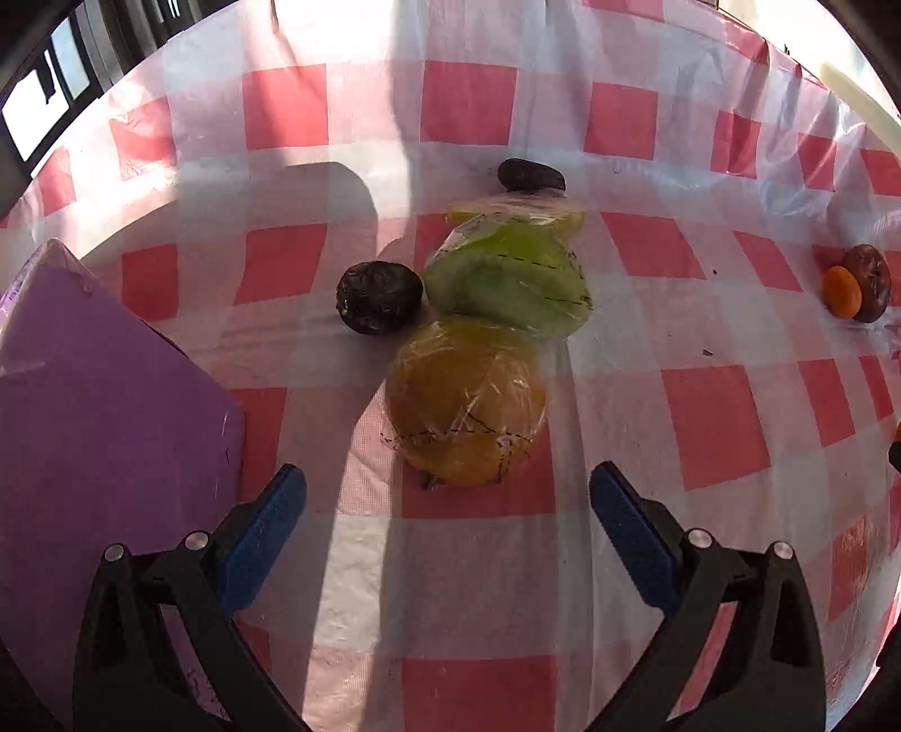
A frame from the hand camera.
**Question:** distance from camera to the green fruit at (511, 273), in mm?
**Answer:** 105 mm

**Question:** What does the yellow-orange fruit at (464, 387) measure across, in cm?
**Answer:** 5.5 cm

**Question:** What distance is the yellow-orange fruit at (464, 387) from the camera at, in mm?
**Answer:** 107 mm

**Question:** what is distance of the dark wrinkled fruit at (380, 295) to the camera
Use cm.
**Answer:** 13.7 cm

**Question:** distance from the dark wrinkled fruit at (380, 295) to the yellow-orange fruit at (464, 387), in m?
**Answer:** 0.057 m

